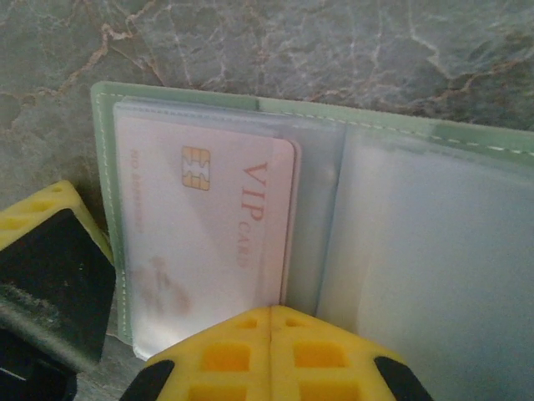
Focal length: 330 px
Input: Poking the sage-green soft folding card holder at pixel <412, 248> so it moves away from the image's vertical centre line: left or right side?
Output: left
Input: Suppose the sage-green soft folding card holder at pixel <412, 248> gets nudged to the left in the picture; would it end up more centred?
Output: yes
